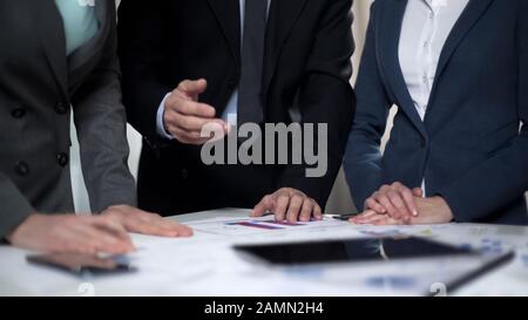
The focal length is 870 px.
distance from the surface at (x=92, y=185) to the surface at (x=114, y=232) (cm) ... 27.6
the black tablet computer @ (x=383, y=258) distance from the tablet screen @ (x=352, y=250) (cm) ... 4.7
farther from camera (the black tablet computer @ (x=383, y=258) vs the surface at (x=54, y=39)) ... surface at (x=54, y=39)
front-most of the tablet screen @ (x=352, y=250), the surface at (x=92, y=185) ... tablet screen @ (x=352, y=250)
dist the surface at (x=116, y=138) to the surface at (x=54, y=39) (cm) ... 16.8
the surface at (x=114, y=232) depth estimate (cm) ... 81.3
